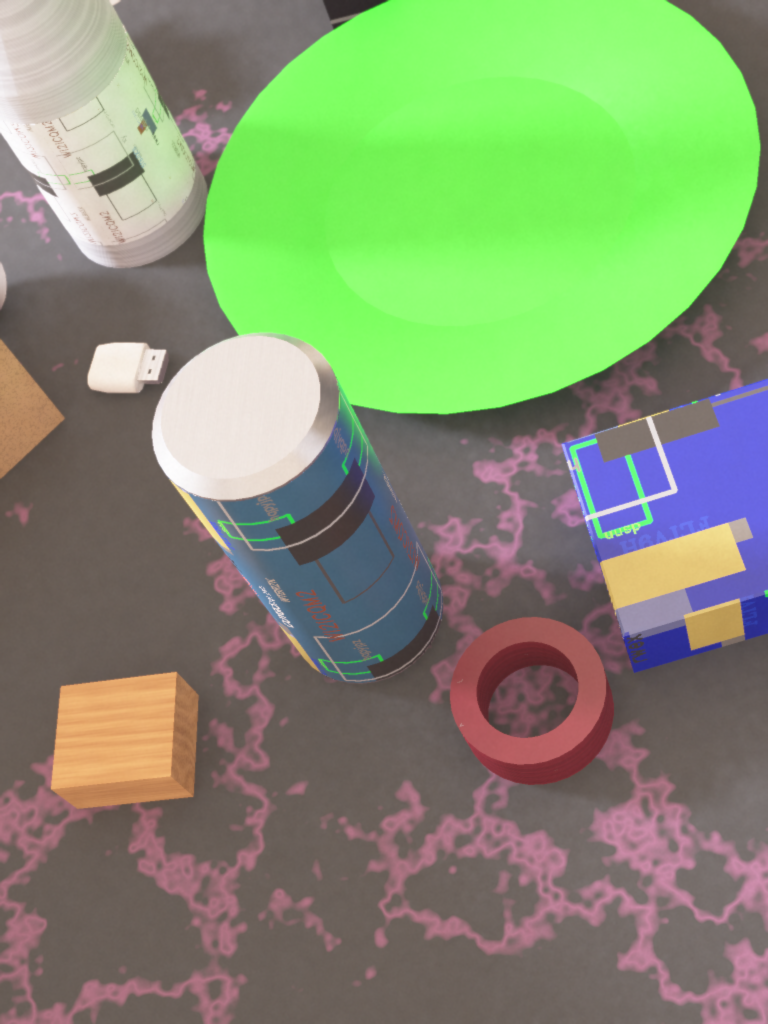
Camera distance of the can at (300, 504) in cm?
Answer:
40.5
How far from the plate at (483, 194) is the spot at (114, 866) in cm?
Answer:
28.7
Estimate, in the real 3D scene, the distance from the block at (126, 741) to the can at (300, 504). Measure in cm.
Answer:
13.4
